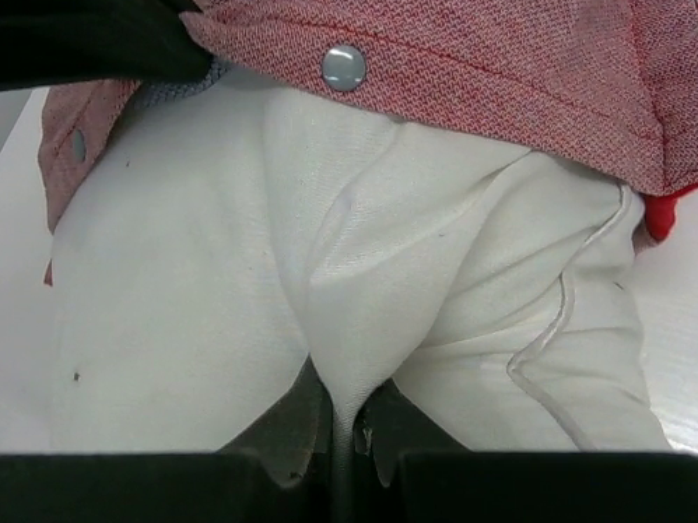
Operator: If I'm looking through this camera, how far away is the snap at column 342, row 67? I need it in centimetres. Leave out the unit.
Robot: 14.0
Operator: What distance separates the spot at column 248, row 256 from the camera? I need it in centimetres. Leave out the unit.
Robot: 15.2
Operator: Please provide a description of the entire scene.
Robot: A dark gripper at the bottom of the view pinches a piece of white fabric, drawing it into folds that spread upwards. Above it lies a reddish woven fabric with stitched edges and round grey fasteners, and a dark object extends in from the upper left. The items rest on a pale surface.
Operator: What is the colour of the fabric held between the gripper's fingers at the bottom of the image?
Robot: The fabric held between the gripper's fingers is white.
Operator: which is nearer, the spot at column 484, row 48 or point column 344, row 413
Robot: point column 344, row 413
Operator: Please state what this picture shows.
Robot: The picture shows a dark gripper pinching white fabric, with a red and white woven fabric bearing round metallic fasteners lying across the top.
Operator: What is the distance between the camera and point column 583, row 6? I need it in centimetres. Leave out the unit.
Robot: 16.2
